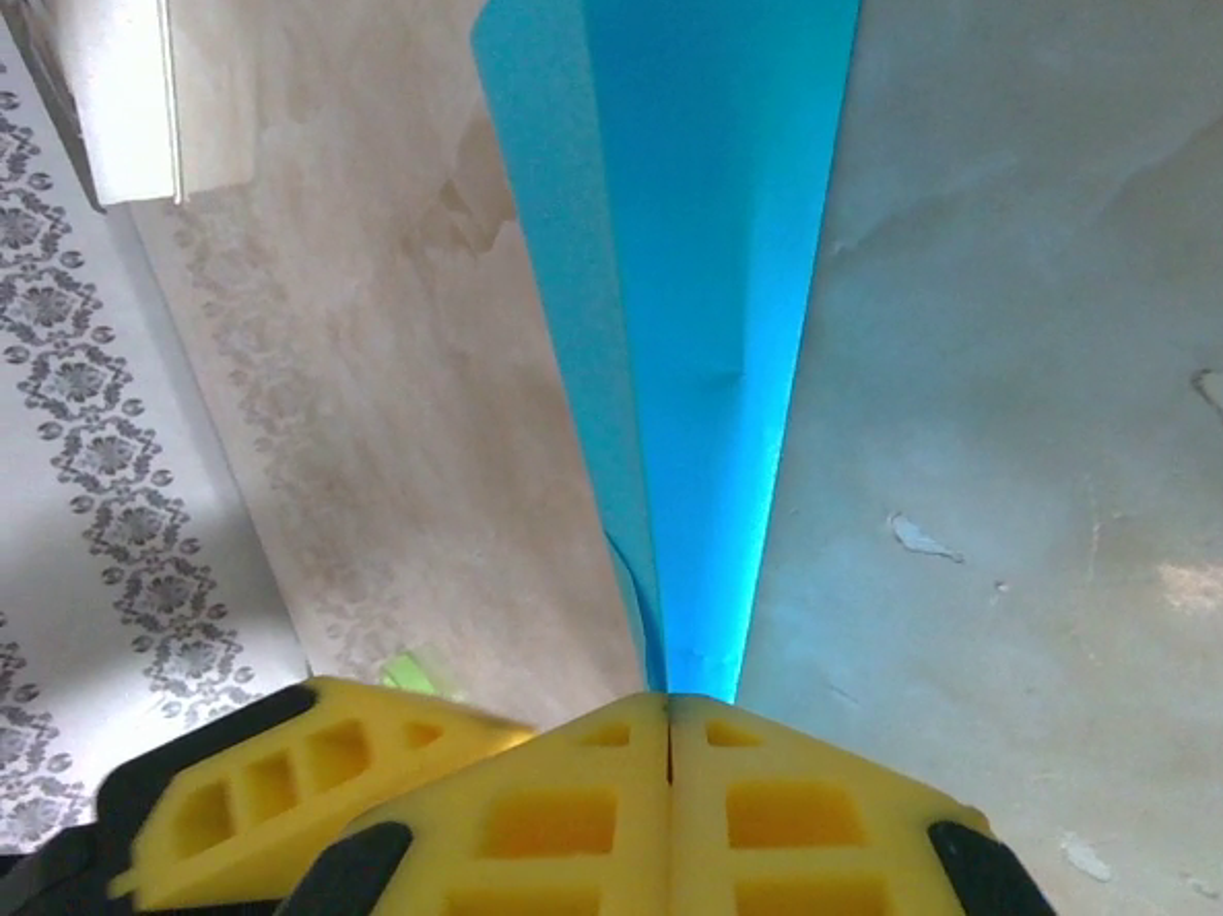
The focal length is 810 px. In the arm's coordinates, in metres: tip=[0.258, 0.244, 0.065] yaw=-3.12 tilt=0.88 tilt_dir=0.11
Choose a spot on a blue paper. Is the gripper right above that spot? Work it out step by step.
Blue paper: pixel (667, 85)
Going straight down, the gripper lands at: (941, 544)
Gap right in the picture ≈ -0.055 m
Gap up in the picture ≈ 0.061 m
Picture right, in the arm's axes = (cos(yaw), sin(yaw)) = (cos(-3.12), sin(-3.12)) = (-1.000, -0.022)
Picture up, in the arm's axes = (-sin(yaw), cos(yaw)) = (0.022, -1.000)
Move = gap right * picture right + gap up * picture up = -0.055 * (-1.000, -0.022) + 0.061 * (0.022, -1.000) = (0.056, -0.060) m
Target = tip + move = (0.258, 0.244) + (0.056, -0.060) = (0.314, 0.184) m
Length of the move = sqrt(0.056^2 + (-0.060)^2) = 0.082 m
Lined up (within 0.02 m)? 0.082 >= 0.02, so no
